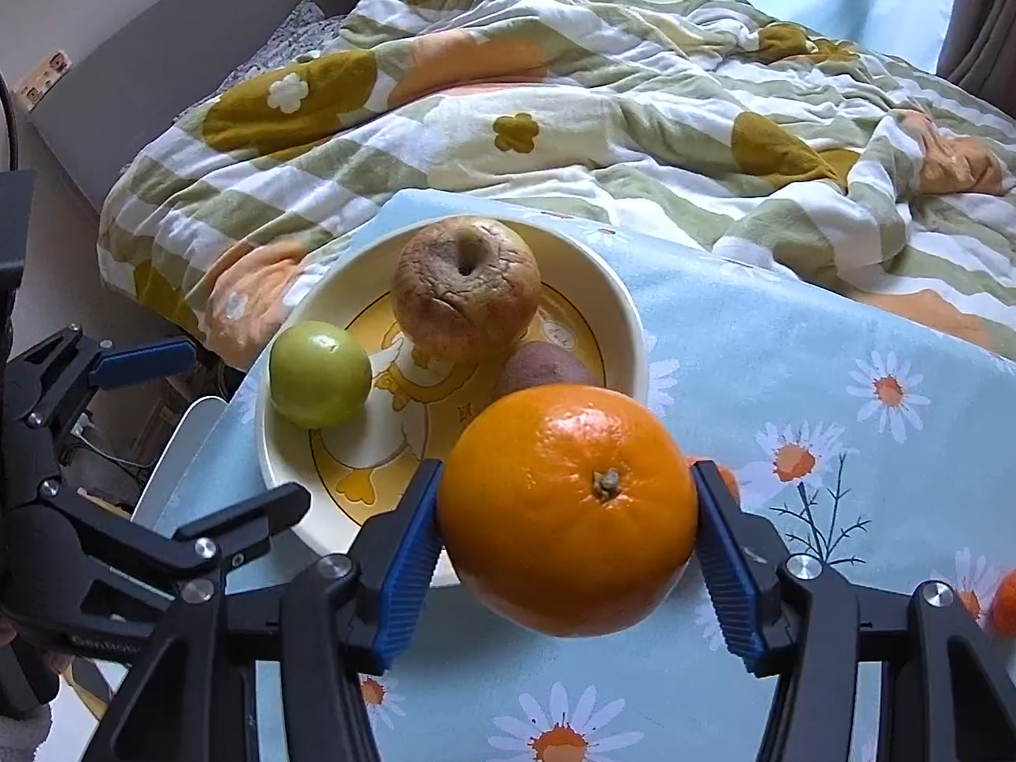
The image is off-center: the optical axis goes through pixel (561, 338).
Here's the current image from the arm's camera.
how far is the wrinkled brown apple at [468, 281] from the camera along each axis (x forward, y right, z down)? give three numbers in cm.
Answer:
(20.9, -4.2, -3.0)
